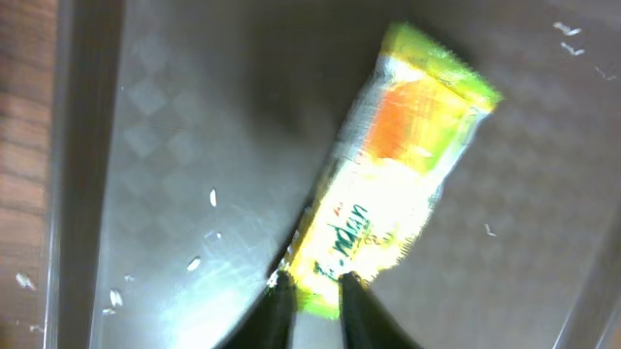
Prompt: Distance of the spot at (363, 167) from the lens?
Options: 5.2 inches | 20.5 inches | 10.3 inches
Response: 5.2 inches

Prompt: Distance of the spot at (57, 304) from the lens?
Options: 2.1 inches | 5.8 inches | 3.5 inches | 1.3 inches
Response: 5.8 inches

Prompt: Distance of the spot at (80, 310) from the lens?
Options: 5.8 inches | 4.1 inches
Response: 5.8 inches

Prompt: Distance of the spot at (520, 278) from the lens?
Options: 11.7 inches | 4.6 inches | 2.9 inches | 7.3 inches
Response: 7.3 inches

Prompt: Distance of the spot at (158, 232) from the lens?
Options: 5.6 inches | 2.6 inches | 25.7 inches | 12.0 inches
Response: 5.6 inches

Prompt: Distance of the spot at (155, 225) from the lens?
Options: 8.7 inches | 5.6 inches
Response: 5.6 inches

